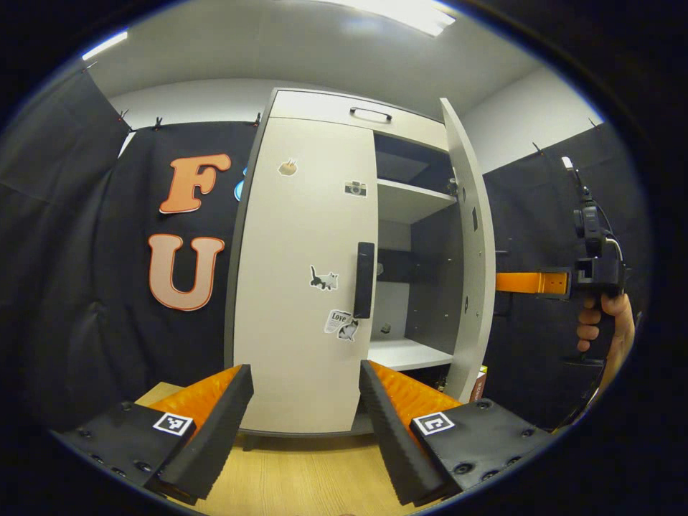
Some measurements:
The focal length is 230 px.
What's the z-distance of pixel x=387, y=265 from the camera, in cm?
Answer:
Maybe 78.7 cm.
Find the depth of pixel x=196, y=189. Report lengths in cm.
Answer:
Close to 74.8 cm.
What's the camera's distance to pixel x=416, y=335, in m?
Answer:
Pixel x=416, y=335 sits about 0.695 m away.
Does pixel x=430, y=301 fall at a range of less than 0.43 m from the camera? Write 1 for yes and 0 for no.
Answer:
0
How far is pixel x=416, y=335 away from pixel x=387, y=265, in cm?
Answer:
That's roughly 28.9 cm.
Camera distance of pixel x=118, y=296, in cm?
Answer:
Around 57.5 cm.
